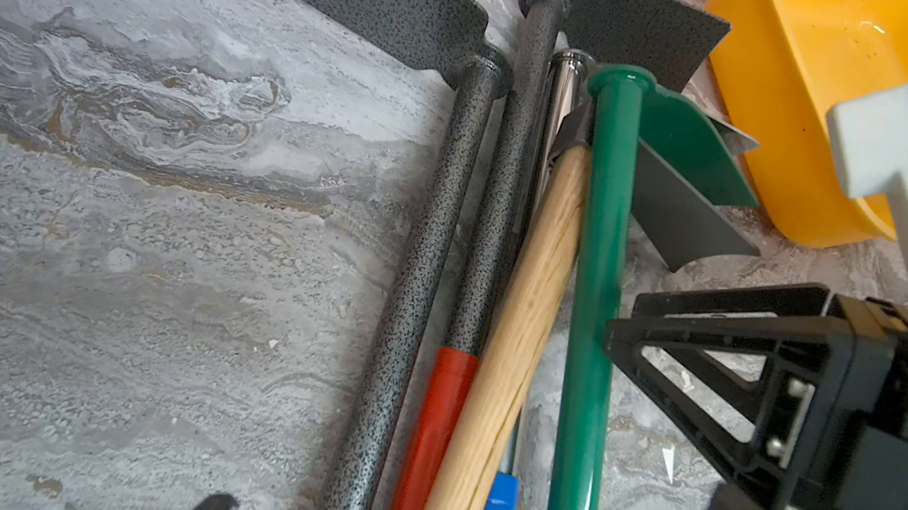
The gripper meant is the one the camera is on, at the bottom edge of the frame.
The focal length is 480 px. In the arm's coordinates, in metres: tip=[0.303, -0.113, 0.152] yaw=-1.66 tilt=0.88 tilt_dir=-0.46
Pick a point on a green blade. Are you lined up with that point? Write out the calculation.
Green blade: pixel (693, 149)
Where the gripper would land if lowered vertically: (359, 463)
Gap right in the picture ≈ 0.180 m
Gap up in the picture ≈ 0.157 m
Picture right, in the arm's axes = (cos(yaw), sin(yaw)) = (cos(-1.66), sin(-1.66)) = (-0.089, -0.996)
Picture up, in the arm's axes = (-sin(yaw), cos(yaw)) = (0.996, -0.089)
Move = gap right * picture right + gap up * picture up = 0.180 * (-0.089, -0.996) + 0.157 * (0.996, -0.089) = (0.140, -0.193) m
Target = tip + move = (0.303, -0.113) + (0.140, -0.193) = (0.443, -0.306) m
Distance to move = sqrt(0.140^2 + (-0.193)^2) = 0.238 m
Lined up (within 0.02 m)? 0.238 >= 0.02, so no
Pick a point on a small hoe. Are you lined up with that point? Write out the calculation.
Small hoe: pixel (595, 283)
Where the gripper would land if lowered vertically: (359, 463)
Gap right in the picture ≈ 0.094 m
Gap up in the picture ≈ 0.070 m
Picture right, in the arm's axes = (cos(yaw), sin(yaw)) = (cos(-1.66), sin(-1.66)) = (-0.089, -0.996)
Picture up, in the arm's axes = (-sin(yaw), cos(yaw)) = (0.996, -0.089)
Move = gap right * picture right + gap up * picture up = 0.094 * (-0.089, -0.996) + 0.070 * (0.996, -0.089) = (0.061, -0.100) m
Target = tip + move = (0.303, -0.113) + (0.061, -0.100) = (0.364, -0.213) m
Distance to move = sqrt(0.061^2 + (-0.100)^2) = 0.117 m
Lined up (within 0.02 m)? 0.117 >= 0.02, so no
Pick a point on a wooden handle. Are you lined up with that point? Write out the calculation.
Wooden handle: pixel (507, 354)
Where the gripper would land if lowered vertically: (359, 463)
Gap right in the picture ≈ 0.058 m
Gap up in the picture ≈ 0.040 m
Picture right, in the arm's axes = (cos(yaw), sin(yaw)) = (cos(-1.66), sin(-1.66)) = (-0.089, -0.996)
Picture up, in the arm's axes = (-sin(yaw), cos(yaw)) = (0.996, -0.089)
Move = gap right * picture right + gap up * picture up = 0.058 * (-0.089, -0.996) + 0.040 * (0.996, -0.089) = (0.035, -0.061) m
Target = tip + move = (0.303, -0.113) + (0.035, -0.061) = (0.338, -0.174) m
Distance to move = sqrt(0.035^2 + (-0.061)^2) = 0.070 m
Lined up (within 0.02 m)? 0.070 >= 0.02, so no
